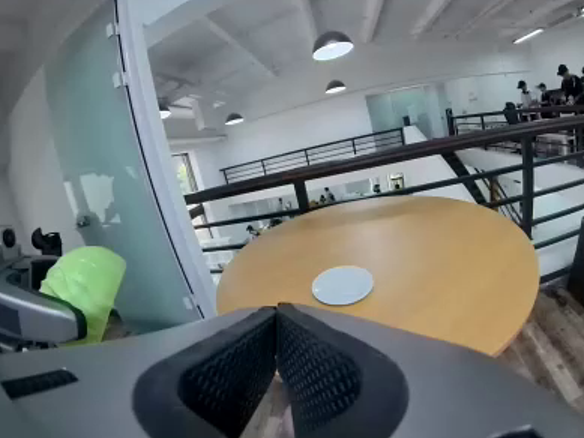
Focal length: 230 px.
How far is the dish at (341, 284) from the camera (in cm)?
56.8
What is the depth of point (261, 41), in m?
4.216
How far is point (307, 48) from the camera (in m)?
4.949
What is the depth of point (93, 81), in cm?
107.4
